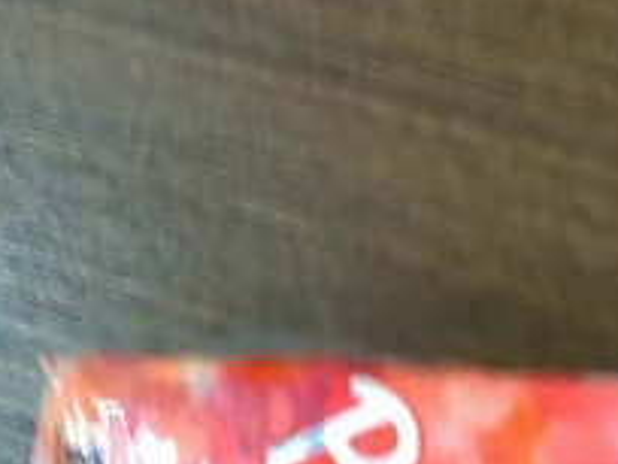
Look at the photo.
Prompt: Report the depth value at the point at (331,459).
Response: Its depth is about 8.0 centimetres.

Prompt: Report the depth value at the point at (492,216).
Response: Its depth is about 11.9 centimetres.

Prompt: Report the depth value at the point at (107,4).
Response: Its depth is about 13.4 centimetres.

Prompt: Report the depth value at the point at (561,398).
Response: Its depth is about 8.0 centimetres.

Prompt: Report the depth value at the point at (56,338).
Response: Its depth is about 12.0 centimetres.

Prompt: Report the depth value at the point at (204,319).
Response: Its depth is about 11.9 centimetres.

